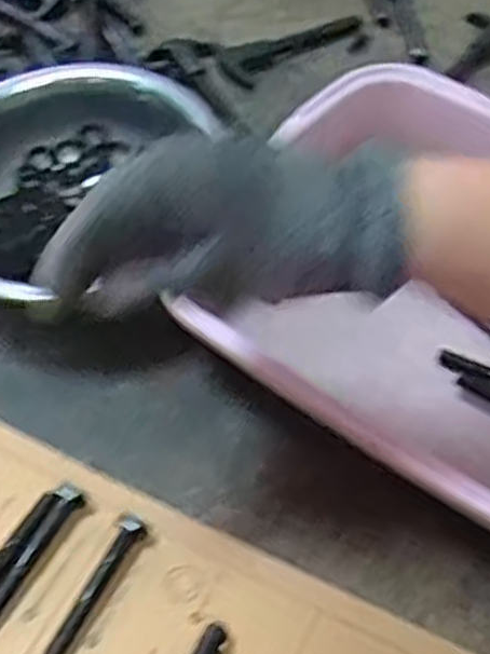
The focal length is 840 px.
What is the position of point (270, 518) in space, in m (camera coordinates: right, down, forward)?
(0.013, 0.097, 0.420)

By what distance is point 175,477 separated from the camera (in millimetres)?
438

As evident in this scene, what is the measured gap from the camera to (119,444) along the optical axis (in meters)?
0.447

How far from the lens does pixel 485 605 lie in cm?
39.2

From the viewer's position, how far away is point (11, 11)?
0.684m

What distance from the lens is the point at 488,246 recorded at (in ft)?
0.953

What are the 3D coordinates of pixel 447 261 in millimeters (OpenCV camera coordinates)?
(73, -23, 296)

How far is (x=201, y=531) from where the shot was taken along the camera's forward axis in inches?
16.04

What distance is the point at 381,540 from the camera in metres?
0.415

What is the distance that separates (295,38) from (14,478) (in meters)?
0.409

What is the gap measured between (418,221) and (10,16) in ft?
1.662

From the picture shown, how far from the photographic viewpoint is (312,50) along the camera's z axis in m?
0.658

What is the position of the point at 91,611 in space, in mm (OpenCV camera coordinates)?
(-71, 131, 386)

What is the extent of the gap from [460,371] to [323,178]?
213 millimetres

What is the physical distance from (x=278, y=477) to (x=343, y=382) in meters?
0.073

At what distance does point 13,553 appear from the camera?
0.398 meters

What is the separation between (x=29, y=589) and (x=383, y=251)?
0.237 meters
